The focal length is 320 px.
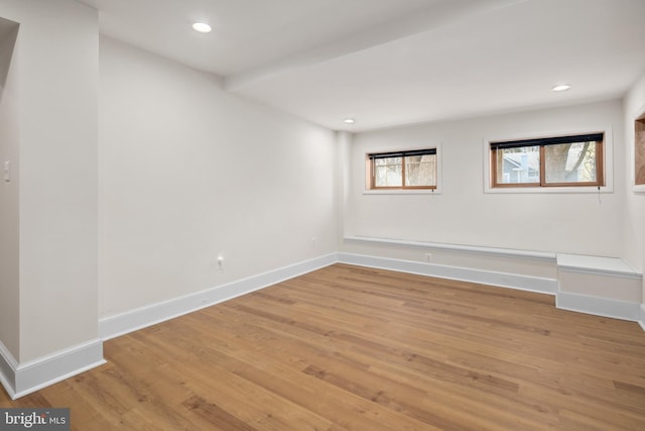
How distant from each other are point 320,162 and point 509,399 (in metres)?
4.06

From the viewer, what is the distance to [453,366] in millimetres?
2191

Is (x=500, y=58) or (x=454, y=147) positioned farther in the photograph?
(x=454, y=147)

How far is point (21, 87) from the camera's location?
1.88 m

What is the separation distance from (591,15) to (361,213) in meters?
4.00

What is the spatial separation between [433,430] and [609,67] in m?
3.38

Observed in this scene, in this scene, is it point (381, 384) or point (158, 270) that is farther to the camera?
point (158, 270)

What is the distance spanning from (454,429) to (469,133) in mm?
4077

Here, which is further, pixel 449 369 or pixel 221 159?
pixel 221 159

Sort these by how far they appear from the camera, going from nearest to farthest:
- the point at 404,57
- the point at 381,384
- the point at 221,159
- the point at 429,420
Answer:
the point at 429,420
the point at 381,384
the point at 404,57
the point at 221,159

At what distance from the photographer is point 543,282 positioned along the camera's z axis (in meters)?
3.90

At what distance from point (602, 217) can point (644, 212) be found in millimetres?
1063

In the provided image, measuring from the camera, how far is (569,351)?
7.94 feet

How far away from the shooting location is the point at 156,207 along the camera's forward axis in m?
2.94

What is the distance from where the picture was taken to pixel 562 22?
2127 mm

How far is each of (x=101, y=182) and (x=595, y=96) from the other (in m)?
5.15

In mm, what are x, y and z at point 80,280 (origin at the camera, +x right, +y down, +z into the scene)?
(-1647, 438, 2141)

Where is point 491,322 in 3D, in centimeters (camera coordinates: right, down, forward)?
(160, 101, 298)

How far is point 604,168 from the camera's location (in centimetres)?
381

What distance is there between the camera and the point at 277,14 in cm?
228

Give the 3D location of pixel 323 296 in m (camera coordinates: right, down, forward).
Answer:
(0.01, 0.96, 3.76)

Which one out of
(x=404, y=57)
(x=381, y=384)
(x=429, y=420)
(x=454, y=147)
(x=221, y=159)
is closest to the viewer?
(x=429, y=420)

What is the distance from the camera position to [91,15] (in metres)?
2.16
